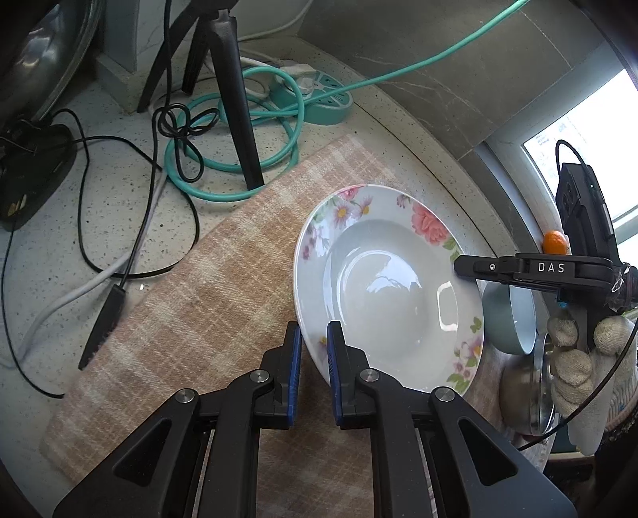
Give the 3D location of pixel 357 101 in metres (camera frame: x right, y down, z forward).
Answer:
(0.070, -0.270, 0.337)

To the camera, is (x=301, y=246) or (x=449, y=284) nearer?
(x=301, y=246)

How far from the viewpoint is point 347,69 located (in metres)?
0.298

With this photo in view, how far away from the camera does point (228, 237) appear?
154 millimetres

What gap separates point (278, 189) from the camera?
17.7 cm

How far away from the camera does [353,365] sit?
3.40 inches

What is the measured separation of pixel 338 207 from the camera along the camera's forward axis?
0.167 m

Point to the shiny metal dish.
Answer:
[532, 393]

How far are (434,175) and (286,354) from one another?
385 mm

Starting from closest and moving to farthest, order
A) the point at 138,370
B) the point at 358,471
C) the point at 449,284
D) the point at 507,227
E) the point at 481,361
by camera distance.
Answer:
the point at 138,370, the point at 358,471, the point at 449,284, the point at 481,361, the point at 507,227

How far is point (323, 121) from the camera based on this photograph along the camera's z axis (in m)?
0.278

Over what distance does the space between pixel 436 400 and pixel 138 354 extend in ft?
0.500

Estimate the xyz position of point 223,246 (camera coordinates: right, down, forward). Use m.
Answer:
(-0.059, -0.012, 0.152)

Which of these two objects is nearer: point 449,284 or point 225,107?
point 225,107

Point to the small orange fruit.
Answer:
(554, 242)

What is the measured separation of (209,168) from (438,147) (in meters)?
0.329

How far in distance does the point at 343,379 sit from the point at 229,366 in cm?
8.7

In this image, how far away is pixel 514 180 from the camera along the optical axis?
0.354 meters

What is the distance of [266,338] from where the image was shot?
149mm
